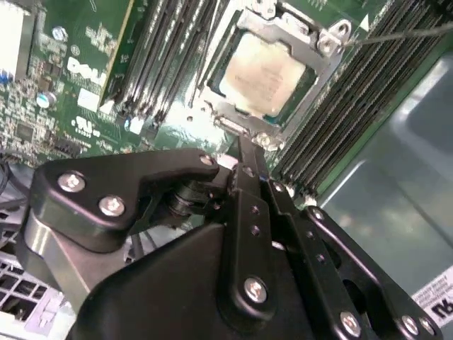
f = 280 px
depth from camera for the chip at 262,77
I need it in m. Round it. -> 0.17m, roughly.
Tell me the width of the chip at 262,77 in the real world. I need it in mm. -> It measures about 44mm.
